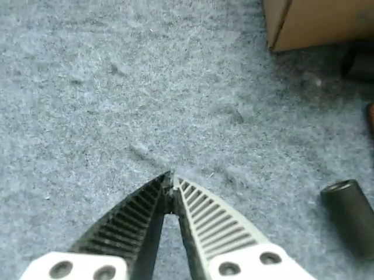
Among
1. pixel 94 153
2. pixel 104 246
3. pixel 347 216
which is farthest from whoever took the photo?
pixel 94 153

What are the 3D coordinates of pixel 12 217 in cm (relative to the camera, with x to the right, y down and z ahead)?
(-11.1, 4.9, 16.8)

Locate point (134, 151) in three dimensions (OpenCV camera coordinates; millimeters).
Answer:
(-32, 7, 162)

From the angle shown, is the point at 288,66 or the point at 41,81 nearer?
the point at 288,66

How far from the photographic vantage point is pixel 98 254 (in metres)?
0.08

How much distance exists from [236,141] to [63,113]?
114 millimetres

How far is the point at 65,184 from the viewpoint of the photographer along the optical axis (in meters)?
0.17

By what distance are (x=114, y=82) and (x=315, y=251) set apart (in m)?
0.15

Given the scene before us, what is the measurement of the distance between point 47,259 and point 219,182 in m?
0.10

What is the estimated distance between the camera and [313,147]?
0.475 feet

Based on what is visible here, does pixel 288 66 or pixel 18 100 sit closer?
pixel 288 66

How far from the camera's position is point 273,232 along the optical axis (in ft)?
0.46

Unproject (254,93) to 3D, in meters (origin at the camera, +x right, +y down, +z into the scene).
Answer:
(0.040, -0.028, 0.155)

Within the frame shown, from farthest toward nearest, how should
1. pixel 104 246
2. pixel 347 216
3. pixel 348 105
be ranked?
pixel 348 105 > pixel 347 216 > pixel 104 246

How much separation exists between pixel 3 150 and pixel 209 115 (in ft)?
0.46

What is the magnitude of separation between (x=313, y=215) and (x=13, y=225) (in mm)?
179

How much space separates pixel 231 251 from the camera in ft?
0.27

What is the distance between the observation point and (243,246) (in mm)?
83

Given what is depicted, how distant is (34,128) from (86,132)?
0.123 ft

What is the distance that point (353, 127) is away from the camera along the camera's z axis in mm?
143

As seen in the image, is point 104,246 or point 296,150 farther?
point 296,150

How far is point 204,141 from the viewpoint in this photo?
0.15 meters

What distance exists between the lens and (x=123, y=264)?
0.240 feet
